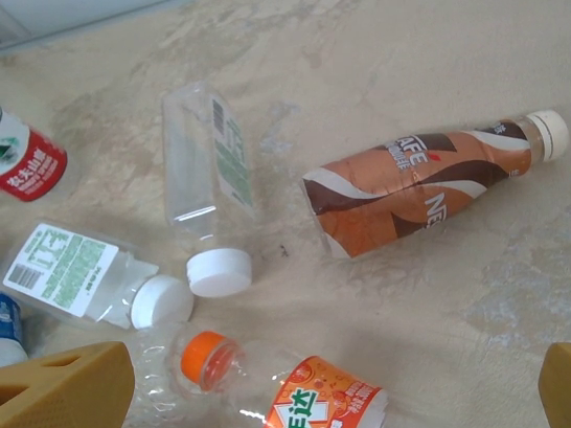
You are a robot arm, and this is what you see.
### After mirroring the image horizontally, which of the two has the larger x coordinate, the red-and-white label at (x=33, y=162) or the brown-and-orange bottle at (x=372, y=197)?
the red-and-white label

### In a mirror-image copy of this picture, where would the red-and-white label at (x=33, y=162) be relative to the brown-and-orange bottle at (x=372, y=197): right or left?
right

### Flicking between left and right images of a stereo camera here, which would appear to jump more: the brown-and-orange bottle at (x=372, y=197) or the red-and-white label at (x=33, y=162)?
the brown-and-orange bottle

